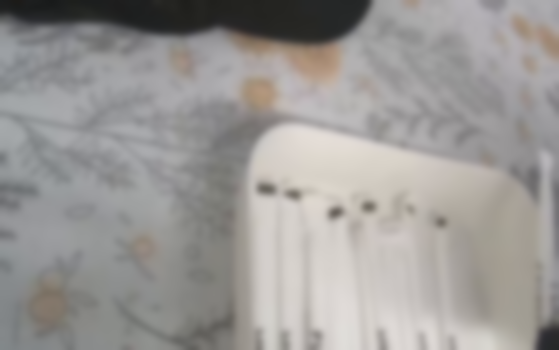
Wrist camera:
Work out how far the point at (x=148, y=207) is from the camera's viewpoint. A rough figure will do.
182 mm

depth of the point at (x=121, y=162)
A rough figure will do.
185 mm

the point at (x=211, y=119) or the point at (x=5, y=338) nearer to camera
The point at (x=5, y=338)

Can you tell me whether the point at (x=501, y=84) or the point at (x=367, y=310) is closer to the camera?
The point at (x=367, y=310)

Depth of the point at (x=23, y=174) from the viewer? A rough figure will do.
165 mm

